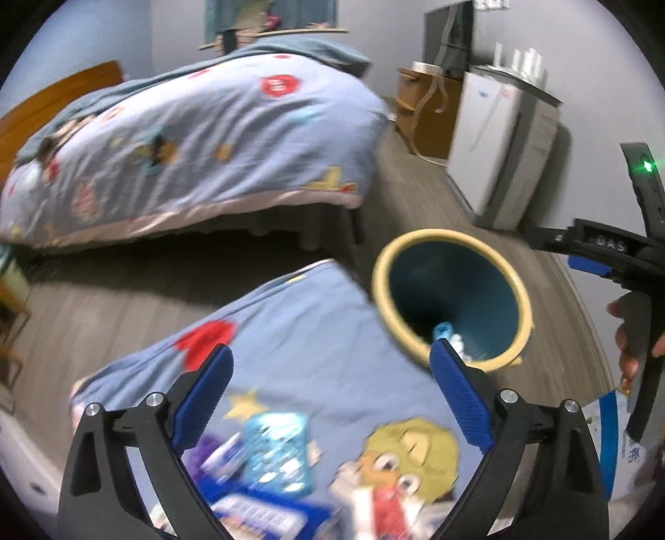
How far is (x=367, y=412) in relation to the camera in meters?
0.257

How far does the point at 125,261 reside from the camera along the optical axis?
71.4 centimetres

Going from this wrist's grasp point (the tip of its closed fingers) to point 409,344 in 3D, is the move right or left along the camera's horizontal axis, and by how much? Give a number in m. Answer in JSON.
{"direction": "right", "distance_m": 0.091}

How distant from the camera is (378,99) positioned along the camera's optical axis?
0.390 m

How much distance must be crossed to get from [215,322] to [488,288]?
458 mm

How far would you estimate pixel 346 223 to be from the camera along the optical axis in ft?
1.826

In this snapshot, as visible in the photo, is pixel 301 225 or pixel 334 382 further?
pixel 301 225

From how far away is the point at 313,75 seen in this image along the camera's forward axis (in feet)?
1.315

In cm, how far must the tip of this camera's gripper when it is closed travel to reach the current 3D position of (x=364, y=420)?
18.0

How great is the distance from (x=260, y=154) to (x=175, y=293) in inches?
19.14

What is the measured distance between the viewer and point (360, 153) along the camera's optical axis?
355mm

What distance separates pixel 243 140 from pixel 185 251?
0.500m

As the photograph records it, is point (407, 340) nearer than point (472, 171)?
Yes

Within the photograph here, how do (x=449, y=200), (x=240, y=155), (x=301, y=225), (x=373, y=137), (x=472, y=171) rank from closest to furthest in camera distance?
1. (x=373, y=137)
2. (x=240, y=155)
3. (x=301, y=225)
4. (x=472, y=171)
5. (x=449, y=200)

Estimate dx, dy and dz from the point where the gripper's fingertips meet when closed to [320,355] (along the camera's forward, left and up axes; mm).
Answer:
(174, 14, -65)

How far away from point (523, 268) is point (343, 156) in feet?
2.573

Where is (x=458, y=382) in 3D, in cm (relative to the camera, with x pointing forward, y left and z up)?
(8.0, -4.7, -4.0)

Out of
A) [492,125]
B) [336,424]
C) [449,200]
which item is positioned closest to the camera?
[336,424]

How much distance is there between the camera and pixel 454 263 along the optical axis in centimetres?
43.8

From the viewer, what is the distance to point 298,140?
0.362m

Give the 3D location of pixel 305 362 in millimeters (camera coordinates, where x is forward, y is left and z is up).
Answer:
(298, 32, -107)

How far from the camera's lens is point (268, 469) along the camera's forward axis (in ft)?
0.682

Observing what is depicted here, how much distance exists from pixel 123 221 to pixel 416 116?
136.1 centimetres

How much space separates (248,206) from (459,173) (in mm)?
919

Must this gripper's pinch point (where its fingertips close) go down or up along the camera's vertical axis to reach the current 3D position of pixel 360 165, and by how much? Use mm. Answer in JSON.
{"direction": "up", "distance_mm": 199}

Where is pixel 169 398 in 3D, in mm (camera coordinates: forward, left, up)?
(65, 54, -41)

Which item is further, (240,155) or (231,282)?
(231,282)
